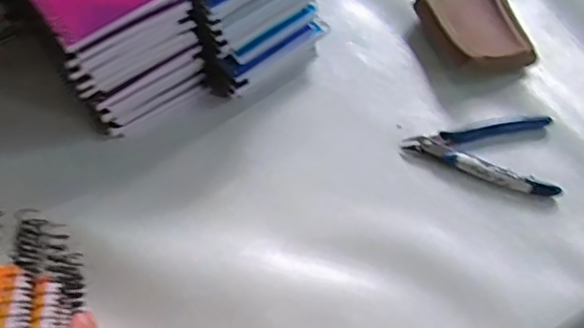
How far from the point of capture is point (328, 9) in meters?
0.544

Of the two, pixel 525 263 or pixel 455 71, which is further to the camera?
pixel 455 71

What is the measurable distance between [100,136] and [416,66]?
0.269 meters

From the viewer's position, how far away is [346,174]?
44.9cm

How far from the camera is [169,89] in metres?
0.454

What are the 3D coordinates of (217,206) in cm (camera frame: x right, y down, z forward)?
(-5.5, 3.2, 42.7)

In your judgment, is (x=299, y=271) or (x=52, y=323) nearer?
(x=52, y=323)

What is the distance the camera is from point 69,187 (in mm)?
439

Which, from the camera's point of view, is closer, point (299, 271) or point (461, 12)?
point (299, 271)

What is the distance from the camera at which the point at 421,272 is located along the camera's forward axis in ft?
1.335

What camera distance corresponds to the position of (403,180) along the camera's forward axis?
443 millimetres

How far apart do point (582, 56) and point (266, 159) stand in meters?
0.299

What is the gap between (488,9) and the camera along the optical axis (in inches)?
19.79

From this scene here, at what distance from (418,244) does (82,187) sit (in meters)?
0.257

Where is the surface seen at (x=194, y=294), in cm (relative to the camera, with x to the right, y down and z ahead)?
(-6.6, 8.8, 38.7)

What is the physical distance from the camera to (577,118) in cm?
48.0

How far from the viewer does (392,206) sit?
43.5cm

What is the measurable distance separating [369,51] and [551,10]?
178 mm

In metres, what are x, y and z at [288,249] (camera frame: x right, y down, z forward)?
(-0.003, 0.062, 0.413)

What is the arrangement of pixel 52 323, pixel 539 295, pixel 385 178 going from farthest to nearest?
pixel 385 178 → pixel 539 295 → pixel 52 323

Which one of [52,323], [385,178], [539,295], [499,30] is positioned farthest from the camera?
[499,30]

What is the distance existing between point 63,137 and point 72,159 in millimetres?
23

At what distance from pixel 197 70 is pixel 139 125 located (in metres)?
0.065
